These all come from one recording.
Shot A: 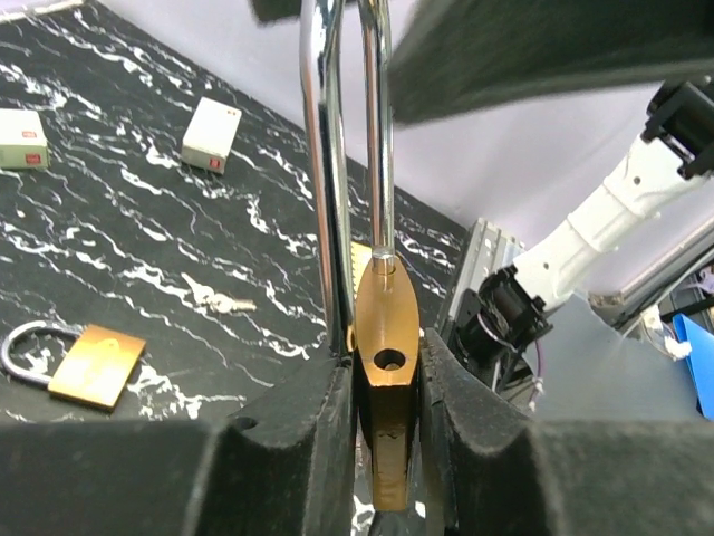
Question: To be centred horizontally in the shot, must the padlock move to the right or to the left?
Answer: right

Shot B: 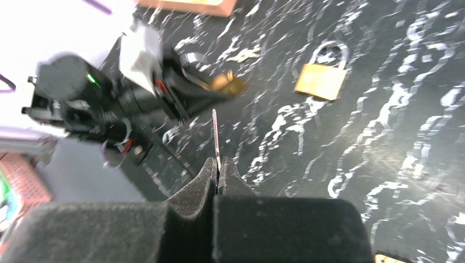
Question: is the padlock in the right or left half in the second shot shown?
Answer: right

